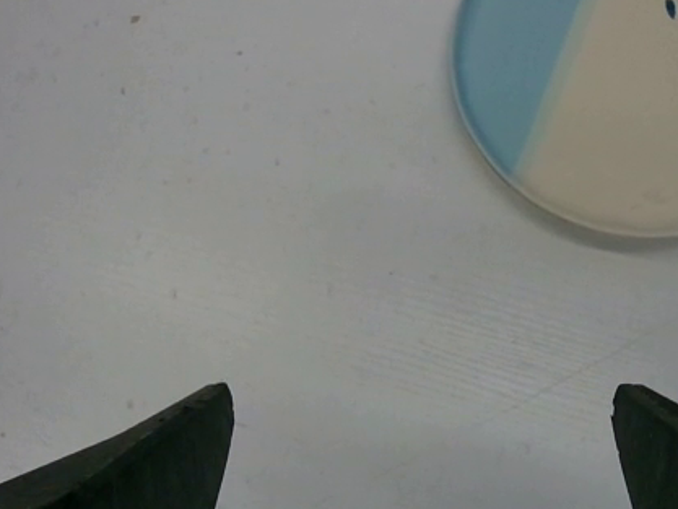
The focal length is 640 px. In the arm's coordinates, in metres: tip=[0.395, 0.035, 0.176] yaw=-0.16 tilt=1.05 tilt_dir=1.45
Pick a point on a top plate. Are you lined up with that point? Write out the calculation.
Top plate: at (656, 57)
Where the gripper would land if lowered straight down: (447, 420)
Error right in the image ≈ 0.121 m
Error up in the image ≈ 0.197 m
Image right, in the arm's axes = (cos(yaw), sin(yaw)) = (cos(-0.16), sin(-0.16)) = (0.987, -0.159)
Image up, in the arm's axes = (-sin(yaw), cos(yaw)) = (0.159, 0.987)
Move = error right × image right + error up × image up = 0.121 × (0.987, -0.159) + 0.197 × (0.159, 0.987) = (0.151, 0.175) m
Goal = tip + move = (0.395, 0.035) + (0.151, 0.175) = (0.546, 0.210) m
Distance to move = √(0.151² + 0.175²) = 0.231 m
Lined up (within 0.02 m)? 0.231 ≥ 0.02, so no
